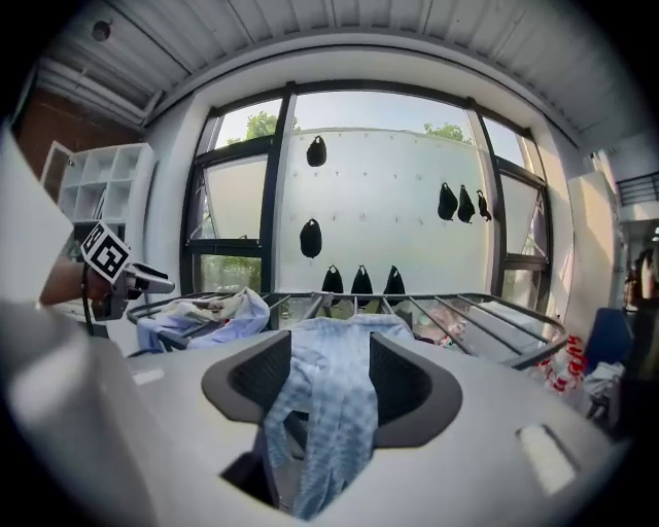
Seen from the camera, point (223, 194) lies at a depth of 117 cm.
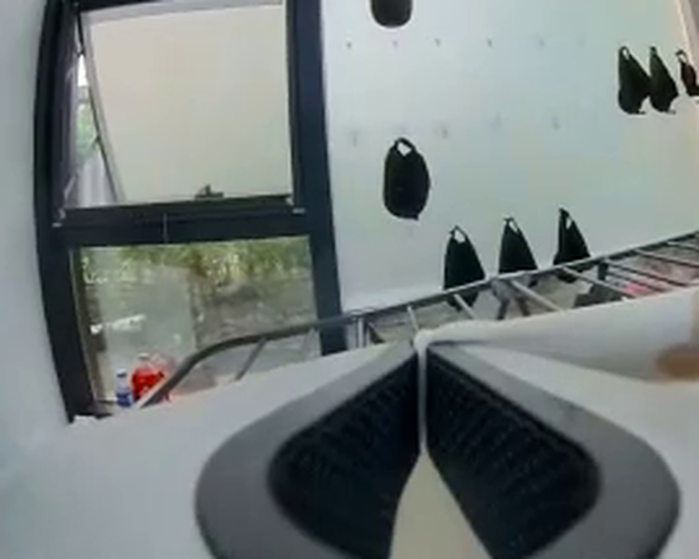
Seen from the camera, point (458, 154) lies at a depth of 120 cm.
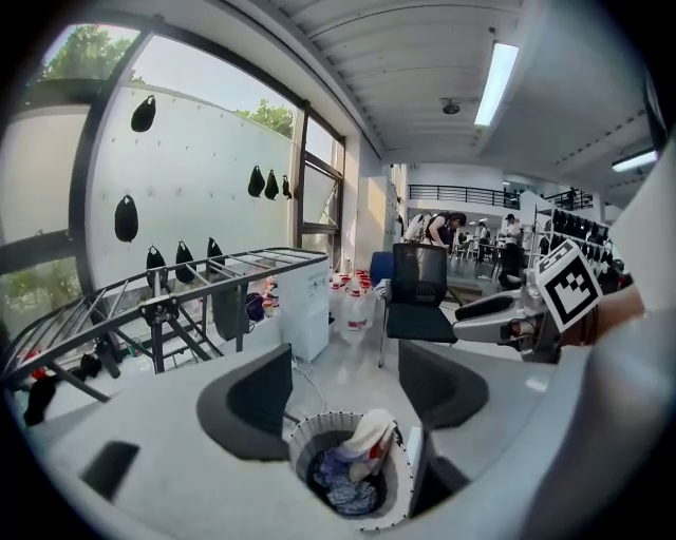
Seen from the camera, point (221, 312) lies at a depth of 83 cm.
